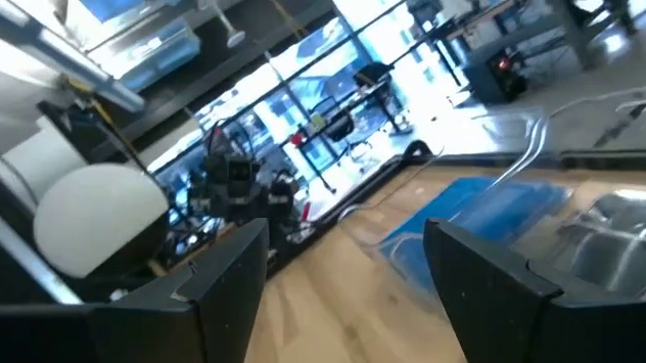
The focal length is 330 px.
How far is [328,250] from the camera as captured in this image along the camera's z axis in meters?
0.69

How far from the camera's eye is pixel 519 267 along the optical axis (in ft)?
0.24

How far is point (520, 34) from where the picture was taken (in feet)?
10.63

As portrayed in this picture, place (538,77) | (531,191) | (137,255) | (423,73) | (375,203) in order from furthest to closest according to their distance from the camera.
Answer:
(423,73), (538,77), (375,203), (137,255), (531,191)

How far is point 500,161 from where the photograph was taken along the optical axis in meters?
0.54

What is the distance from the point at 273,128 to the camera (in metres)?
4.11

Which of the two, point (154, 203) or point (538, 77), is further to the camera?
point (538, 77)

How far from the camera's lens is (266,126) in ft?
13.42

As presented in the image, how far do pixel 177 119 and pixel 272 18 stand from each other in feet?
5.37

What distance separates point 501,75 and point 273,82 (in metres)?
2.53

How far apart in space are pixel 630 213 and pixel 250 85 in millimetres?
4042

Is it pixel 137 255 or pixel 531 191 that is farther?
pixel 137 255

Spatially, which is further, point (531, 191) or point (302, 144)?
point (302, 144)

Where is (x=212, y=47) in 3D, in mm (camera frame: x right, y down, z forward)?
(-1292, -1561, 3864)

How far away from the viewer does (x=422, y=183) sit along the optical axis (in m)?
0.69

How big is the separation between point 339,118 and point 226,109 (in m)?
1.40

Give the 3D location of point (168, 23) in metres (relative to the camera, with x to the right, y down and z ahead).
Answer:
(-1.702, -1.742, 3.632)

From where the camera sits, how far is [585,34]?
2.94 m

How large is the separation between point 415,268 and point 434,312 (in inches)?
3.66

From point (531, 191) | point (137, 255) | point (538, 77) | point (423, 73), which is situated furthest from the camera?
point (423, 73)

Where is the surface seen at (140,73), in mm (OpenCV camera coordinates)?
(-2005, -1191, 3633)

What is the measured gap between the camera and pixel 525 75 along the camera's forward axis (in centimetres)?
342.5

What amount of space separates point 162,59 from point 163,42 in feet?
0.61
